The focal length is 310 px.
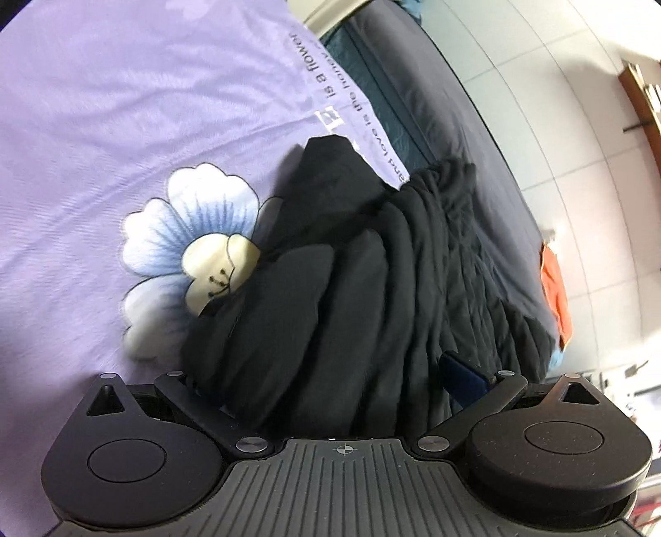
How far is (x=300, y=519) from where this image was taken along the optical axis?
0.135 feet

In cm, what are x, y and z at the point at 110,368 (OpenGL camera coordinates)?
(-9.3, -3.5, -9.8)

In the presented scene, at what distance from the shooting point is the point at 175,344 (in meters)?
0.123

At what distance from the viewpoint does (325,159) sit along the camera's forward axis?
0.174 m

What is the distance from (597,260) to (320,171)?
4.933 ft

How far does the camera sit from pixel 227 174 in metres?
0.163

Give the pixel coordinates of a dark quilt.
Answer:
(430, 227)

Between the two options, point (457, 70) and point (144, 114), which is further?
point (457, 70)

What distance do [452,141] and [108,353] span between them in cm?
80.9

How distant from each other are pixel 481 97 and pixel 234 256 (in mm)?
1457

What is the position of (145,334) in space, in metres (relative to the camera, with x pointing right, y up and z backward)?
(-0.083, -0.022, -0.114)

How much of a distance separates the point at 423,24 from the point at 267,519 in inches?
67.94

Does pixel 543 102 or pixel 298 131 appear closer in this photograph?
pixel 298 131

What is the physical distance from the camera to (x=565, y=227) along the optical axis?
1129mm

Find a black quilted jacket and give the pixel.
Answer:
(331, 289)

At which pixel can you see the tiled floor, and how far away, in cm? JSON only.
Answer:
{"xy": [557, 103], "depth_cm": 93.5}

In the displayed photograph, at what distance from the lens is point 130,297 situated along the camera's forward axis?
0.112m

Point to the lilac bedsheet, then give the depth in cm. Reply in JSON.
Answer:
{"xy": [103, 124], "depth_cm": 11.0}

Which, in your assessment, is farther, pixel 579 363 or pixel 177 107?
pixel 579 363

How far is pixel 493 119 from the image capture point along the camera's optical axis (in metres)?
1.142

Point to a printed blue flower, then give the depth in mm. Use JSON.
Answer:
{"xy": [198, 240], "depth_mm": 143}

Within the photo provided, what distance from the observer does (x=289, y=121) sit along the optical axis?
211 millimetres
